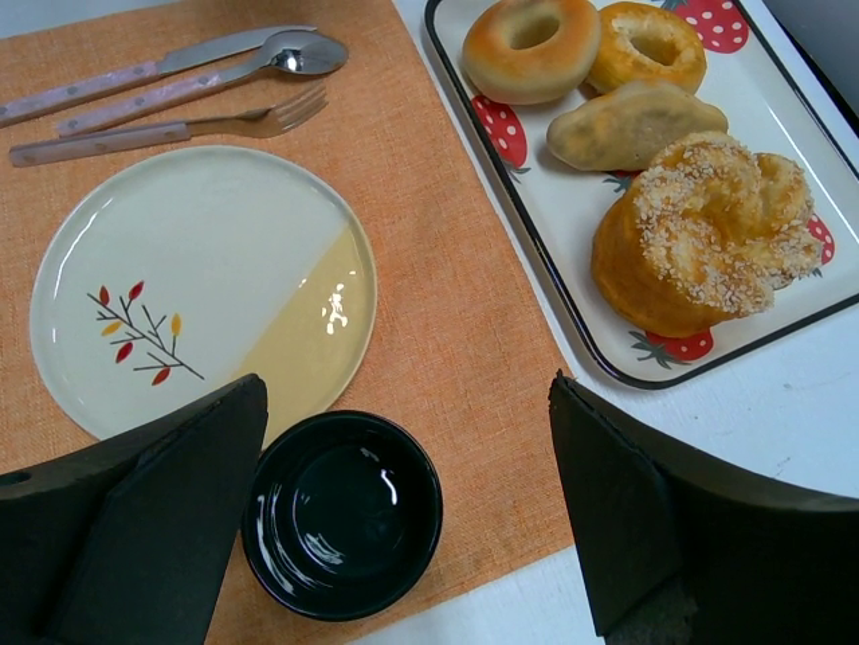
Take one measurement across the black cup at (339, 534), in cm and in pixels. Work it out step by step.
True size: about 8.6 cm
Opposite edges: (316, 618), (372, 416)
Apparent size = sqrt((372 - 316)^2 + (618 - 416)^2) = 210 px
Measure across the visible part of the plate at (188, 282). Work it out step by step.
True size: about 20.9 cm
Opposite edges: (33, 287), (375, 300)
Apparent size = sqrt((375 - 33)^2 + (300 - 287)^2) = 342 px
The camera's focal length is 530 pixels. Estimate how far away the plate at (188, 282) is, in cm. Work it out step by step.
Depth = focal length * true size / apparent size = 530 * 20.9 / 342 = 32.4 cm
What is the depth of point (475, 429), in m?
0.322
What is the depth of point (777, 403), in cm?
36.0
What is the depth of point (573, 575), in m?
0.314
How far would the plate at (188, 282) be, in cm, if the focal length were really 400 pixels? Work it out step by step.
Depth = focal length * true size / apparent size = 400 * 20.9 / 342 = 24.4 cm
